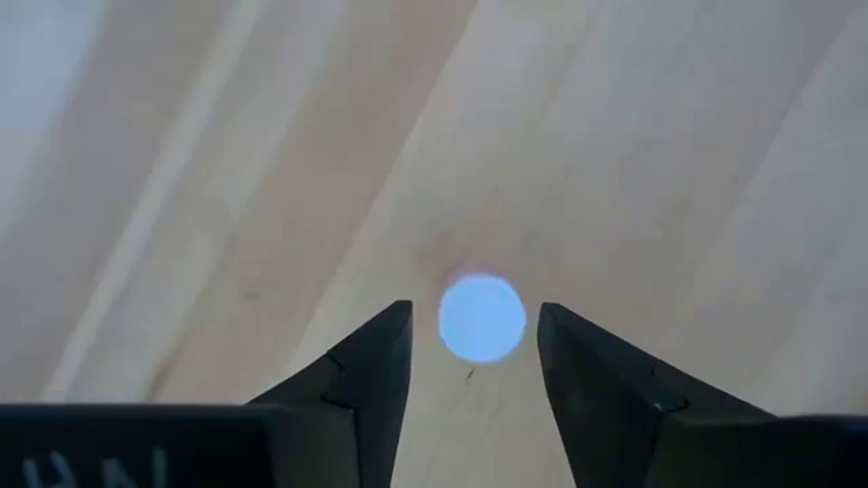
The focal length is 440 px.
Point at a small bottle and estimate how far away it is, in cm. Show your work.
Location: (482, 319)
Edge pixels: (438, 317), (525, 317)
Span in the image = 525 - 438 = 87 px
Real span ≈ 2.6 cm
Distance from the camera = focal length · real span / span in the image = 440 · 2.6 / 87 = 13.1 cm
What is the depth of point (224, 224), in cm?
19.3
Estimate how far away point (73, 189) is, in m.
0.19
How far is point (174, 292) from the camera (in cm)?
19.5
